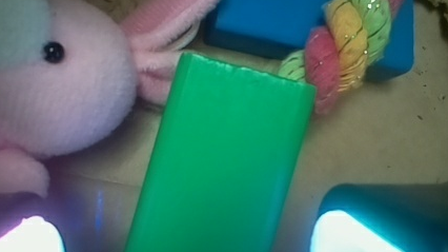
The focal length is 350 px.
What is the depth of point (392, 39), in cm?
10.3
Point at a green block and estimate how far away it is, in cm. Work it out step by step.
Pixel: (232, 127)
Opposite edges: (143, 186), (277, 226)
Size in pixels = √((277 - 143)² + (226 - 186)²) = 140 px
Real size ≈ 3.0 cm
Distance = focal length × real size / size in pixels = 350 × 3.0 / 140 = 7.5 cm
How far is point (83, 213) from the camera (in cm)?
10.0
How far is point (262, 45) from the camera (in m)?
0.101
